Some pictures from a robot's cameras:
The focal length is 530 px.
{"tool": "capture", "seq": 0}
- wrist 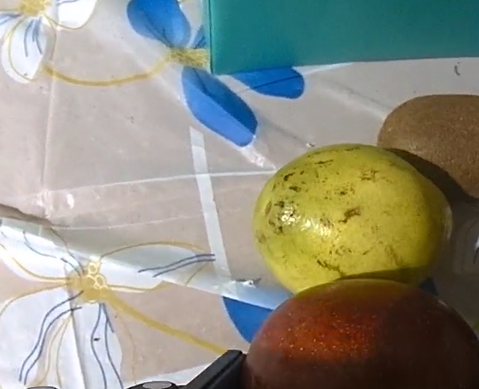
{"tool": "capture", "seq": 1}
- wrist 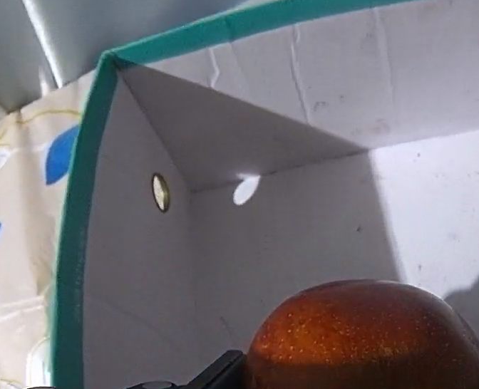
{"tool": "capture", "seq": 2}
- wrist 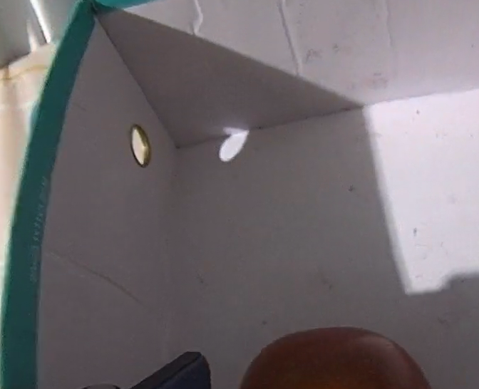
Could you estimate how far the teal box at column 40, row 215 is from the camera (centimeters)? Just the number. 15.9
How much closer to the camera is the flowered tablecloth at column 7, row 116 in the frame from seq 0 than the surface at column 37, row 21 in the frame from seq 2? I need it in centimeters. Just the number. 13.3
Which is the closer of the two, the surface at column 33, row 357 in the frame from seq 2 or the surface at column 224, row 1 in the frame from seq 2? surface at column 33, row 357 in the frame from seq 2
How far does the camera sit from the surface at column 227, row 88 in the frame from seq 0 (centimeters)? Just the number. 24.6
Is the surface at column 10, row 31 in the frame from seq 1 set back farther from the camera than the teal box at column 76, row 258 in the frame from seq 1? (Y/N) Y
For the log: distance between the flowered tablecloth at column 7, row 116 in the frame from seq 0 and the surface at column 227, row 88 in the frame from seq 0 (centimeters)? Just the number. 10.9
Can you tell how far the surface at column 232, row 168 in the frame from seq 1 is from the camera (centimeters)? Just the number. 29.2
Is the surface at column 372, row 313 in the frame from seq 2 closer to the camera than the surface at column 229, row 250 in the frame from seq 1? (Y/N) Y
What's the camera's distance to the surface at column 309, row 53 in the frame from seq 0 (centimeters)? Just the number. 24.3
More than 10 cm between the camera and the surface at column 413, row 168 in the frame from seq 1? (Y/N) Y
